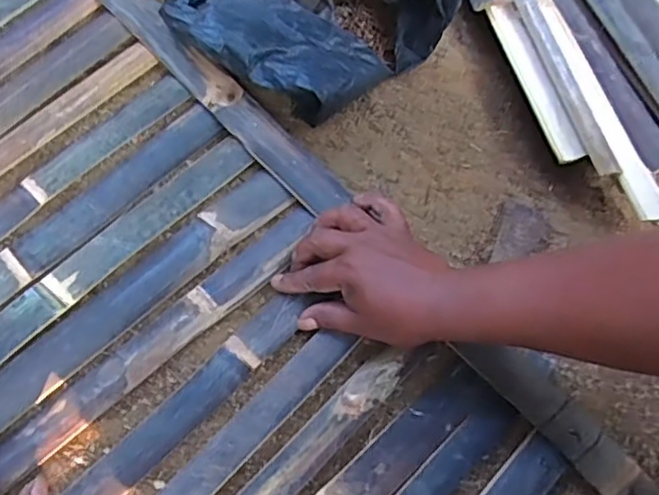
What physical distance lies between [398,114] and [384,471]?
1.085 ft

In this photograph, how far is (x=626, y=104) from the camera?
0.638m

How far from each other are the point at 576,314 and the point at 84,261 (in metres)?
0.386

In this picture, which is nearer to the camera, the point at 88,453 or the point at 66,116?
the point at 88,453

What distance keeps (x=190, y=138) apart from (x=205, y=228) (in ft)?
0.322

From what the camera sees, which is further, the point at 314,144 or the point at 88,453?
the point at 314,144

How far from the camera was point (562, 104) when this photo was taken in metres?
0.579

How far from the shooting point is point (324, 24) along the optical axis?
1.898ft

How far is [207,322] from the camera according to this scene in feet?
1.690

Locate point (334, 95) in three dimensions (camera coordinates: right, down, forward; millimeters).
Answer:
(3, -135, 548)

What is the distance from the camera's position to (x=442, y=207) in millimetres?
578

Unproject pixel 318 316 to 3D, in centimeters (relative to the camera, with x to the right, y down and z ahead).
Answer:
(-1.0, 5.7, 50.9)

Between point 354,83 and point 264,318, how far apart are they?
22.7 centimetres

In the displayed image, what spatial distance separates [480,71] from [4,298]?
0.503m

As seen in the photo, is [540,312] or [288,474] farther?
[288,474]

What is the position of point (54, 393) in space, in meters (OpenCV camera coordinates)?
(-0.226, 0.120, 0.485)

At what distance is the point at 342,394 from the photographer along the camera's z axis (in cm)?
50.3

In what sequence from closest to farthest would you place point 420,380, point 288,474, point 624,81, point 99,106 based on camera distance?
point 288,474 → point 420,380 → point 99,106 → point 624,81

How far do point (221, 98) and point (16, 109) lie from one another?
193 millimetres

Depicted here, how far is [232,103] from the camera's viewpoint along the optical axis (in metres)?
0.573

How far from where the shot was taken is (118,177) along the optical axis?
0.550m

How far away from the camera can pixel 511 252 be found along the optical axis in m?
0.551

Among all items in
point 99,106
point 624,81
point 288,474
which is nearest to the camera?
point 288,474
